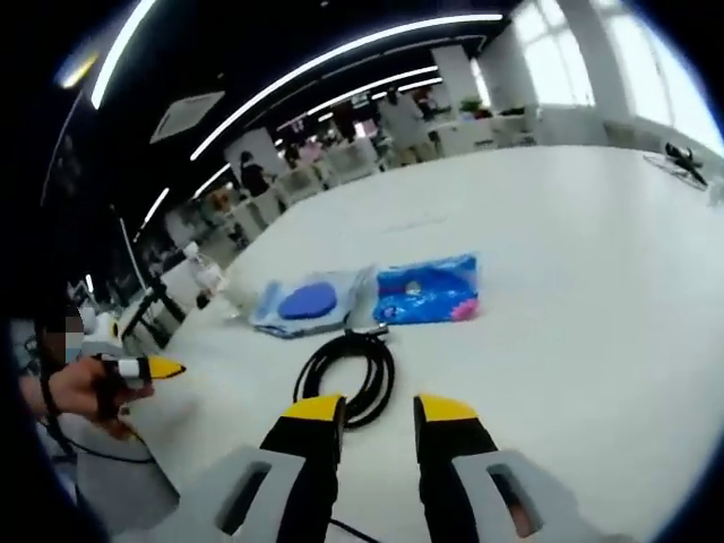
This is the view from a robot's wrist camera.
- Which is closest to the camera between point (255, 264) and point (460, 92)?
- point (255, 264)
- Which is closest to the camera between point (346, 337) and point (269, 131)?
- point (346, 337)
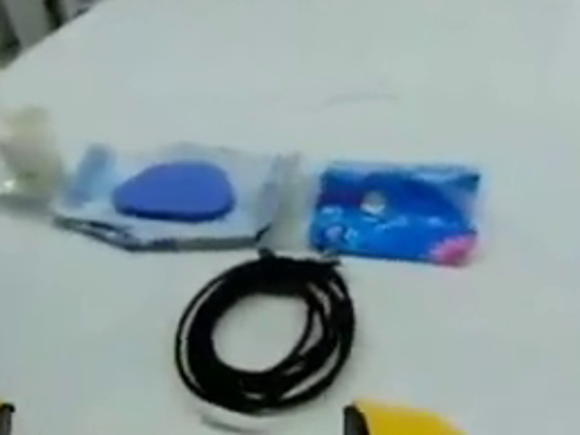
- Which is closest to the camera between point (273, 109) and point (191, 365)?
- point (191, 365)
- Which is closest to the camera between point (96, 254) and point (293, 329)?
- point (293, 329)
